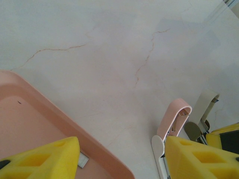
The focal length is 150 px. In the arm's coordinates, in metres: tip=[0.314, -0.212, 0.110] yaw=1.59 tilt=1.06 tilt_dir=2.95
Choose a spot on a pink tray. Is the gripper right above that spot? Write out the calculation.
Pink tray: at (33, 108)
Spot straight below the gripper: (99, 157)
Gap right in the image: about -0.076 m
Gap up in the image: about 0.052 m
Image right, in the arm's axes = (cos(yaw), sin(yaw)) = (cos(1.59), sin(1.59)) = (-0.019, 1.000)
Image up, in the arm's axes = (-sin(yaw), cos(yaw)) = (-1.000, -0.019)
Move = gap right * image right + gap up * image up = -0.076 * (-0.019, 1.000) + 0.052 * (-1.000, -0.019) = (-0.051, -0.077) m
Target = tip + move = (0.314, -0.212) + (-0.051, -0.077) = (0.263, -0.289) m
Length of the move = sqrt((-0.051)^2 + (-0.077)^2) = 0.092 m
Lined up (within 0.02 m)? 0.092 >= 0.02, so no
